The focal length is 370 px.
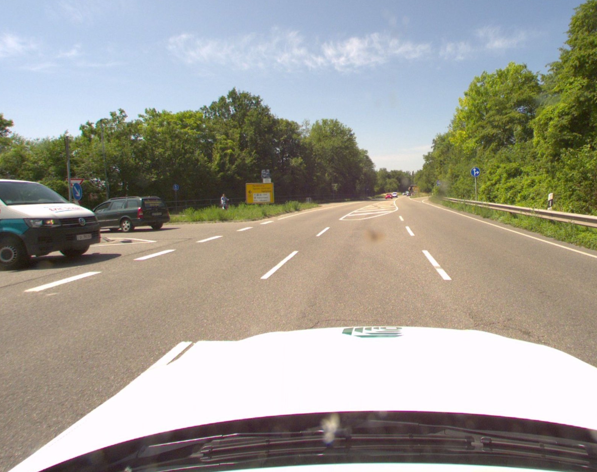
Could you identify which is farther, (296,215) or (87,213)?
(296,215)

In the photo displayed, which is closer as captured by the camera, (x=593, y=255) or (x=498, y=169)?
(x=593, y=255)

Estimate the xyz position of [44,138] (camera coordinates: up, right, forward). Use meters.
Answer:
(9.30, -23.17, 38.57)

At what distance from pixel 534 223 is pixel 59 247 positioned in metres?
13.2

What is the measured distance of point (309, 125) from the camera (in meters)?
63.4

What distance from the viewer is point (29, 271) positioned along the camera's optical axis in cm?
850

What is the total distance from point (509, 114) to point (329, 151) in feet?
132

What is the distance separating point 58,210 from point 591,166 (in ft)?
52.1

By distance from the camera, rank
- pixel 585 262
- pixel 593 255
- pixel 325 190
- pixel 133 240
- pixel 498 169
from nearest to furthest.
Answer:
pixel 585 262 → pixel 593 255 → pixel 133 240 → pixel 498 169 → pixel 325 190

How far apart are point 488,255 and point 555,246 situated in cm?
219

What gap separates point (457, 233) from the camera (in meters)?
11.7

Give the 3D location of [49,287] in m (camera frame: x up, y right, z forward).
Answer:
(-0.75, -3.95, 7.05)

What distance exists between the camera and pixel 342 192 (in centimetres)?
7903

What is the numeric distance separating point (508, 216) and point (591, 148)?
16.7 ft

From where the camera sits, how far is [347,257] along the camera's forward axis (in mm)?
8269

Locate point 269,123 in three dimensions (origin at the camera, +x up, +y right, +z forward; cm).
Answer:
(1528, -369, 5050)

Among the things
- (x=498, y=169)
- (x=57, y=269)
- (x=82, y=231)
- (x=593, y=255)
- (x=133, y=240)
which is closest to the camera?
(x=593, y=255)

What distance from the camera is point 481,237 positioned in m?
10.5

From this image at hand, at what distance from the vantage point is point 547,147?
16535 mm

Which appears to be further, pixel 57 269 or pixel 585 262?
pixel 57 269

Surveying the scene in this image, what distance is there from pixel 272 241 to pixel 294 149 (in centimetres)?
4703

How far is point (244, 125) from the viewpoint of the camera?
4819 centimetres

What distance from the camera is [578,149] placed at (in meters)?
14.3
